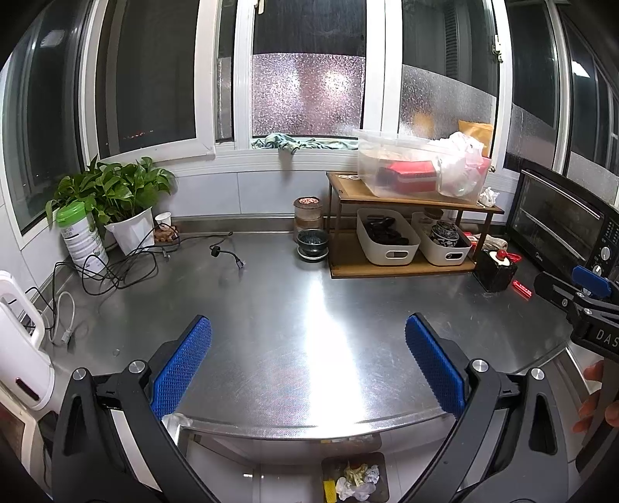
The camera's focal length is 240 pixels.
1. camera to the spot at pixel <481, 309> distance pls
44.3 cm.
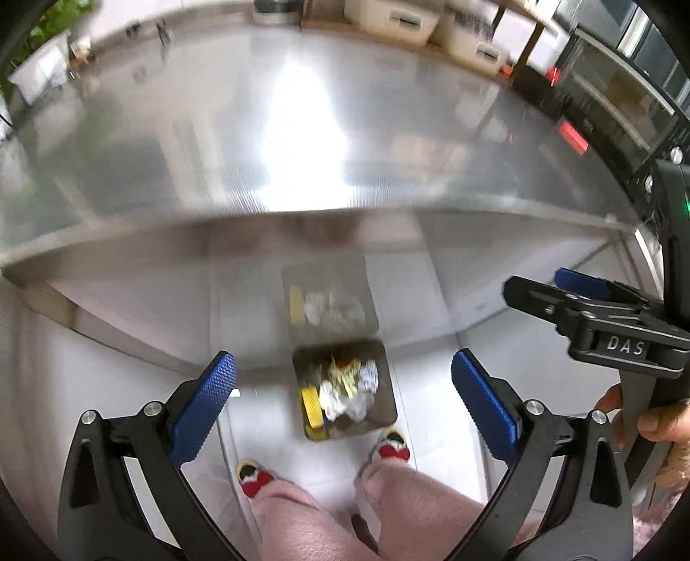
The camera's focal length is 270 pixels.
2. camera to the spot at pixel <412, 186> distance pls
12.8 cm.
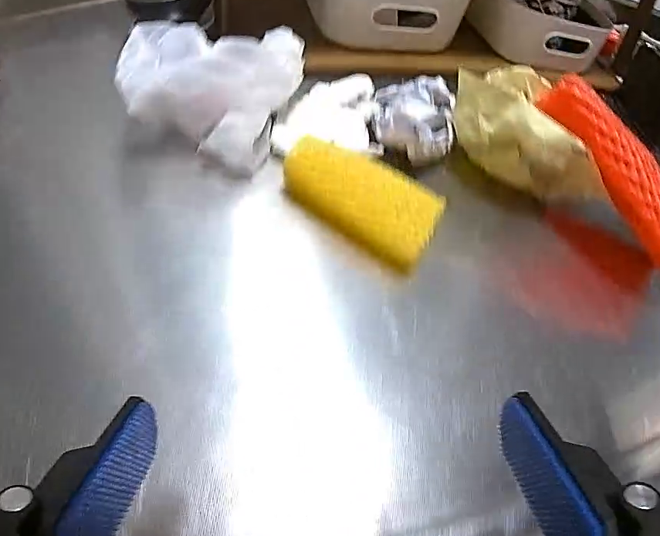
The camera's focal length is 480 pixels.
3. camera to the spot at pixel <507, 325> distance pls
24.8 cm.
